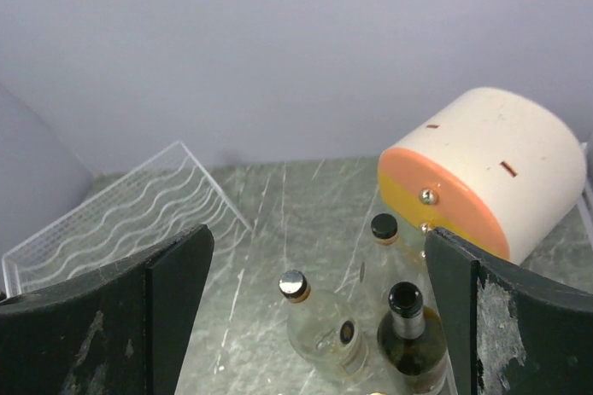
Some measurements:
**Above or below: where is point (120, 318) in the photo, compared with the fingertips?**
below

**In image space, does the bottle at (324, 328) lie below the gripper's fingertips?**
yes

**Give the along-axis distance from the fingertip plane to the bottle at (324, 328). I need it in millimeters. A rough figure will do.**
66

